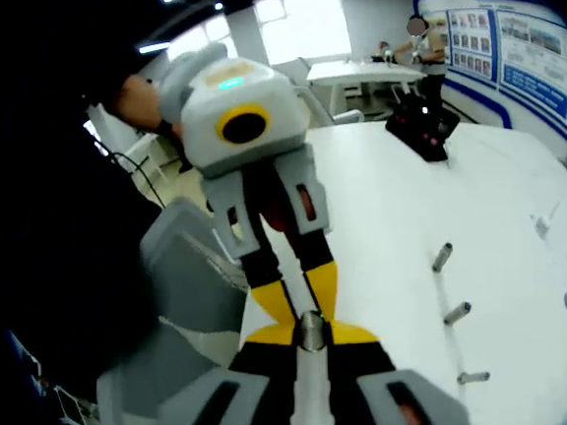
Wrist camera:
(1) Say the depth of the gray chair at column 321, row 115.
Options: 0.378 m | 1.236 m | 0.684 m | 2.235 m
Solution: 0.684 m
